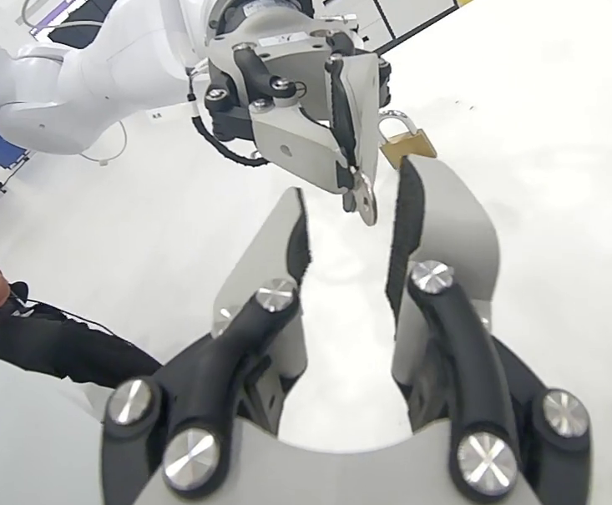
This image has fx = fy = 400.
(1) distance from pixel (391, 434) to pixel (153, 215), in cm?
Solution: 276.2
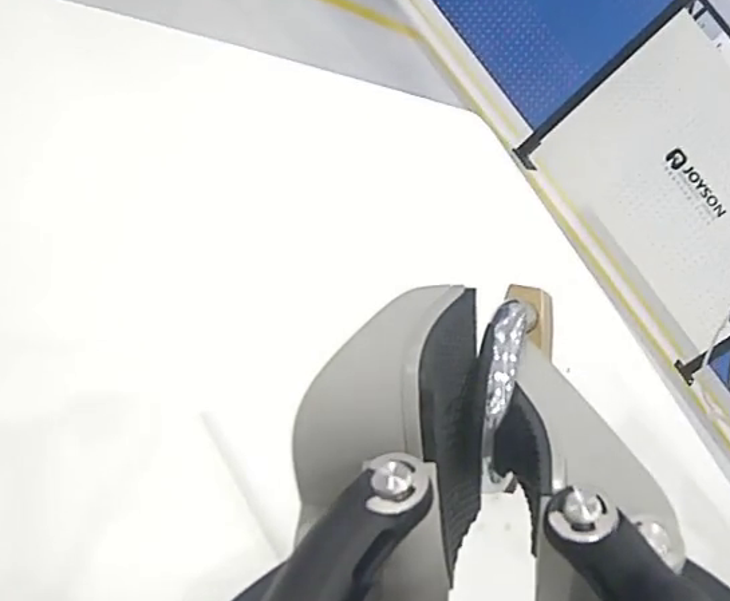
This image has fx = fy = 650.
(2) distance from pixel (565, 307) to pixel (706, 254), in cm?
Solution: 263.9
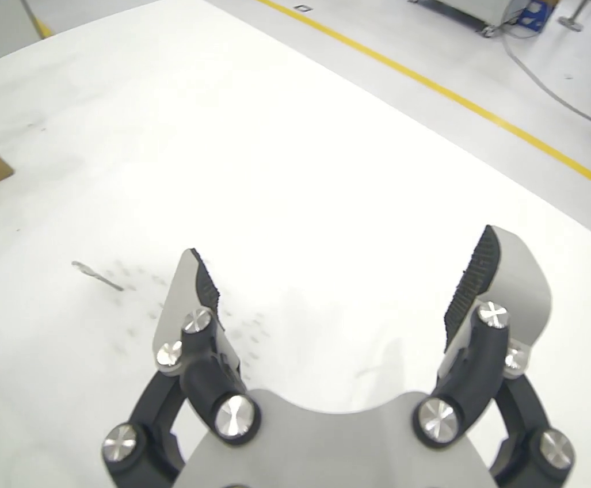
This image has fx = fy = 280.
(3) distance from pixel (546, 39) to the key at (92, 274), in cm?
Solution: 380.8
